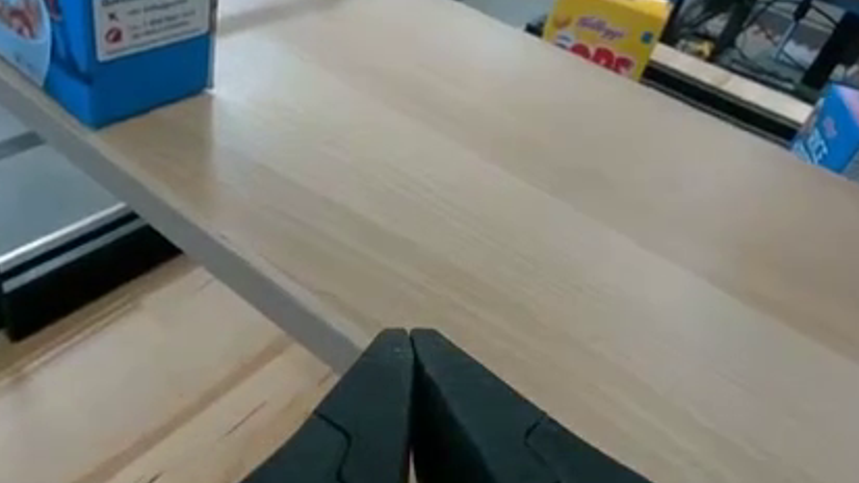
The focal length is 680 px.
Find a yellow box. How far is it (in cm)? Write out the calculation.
Location: (606, 19)
Edge pixels: (556, 2), (656, 42)
Size in pixels = sqrt((656 - 556)**2 + (42 - 2)**2) = 108 px
True size ~ 7.1 cm
Distance from the camera = focal length * true size / size in pixels = 680 * 7.1 / 108 = 44.7 cm
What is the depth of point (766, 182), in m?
0.23
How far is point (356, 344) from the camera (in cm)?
14.3
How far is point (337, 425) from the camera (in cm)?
7.1
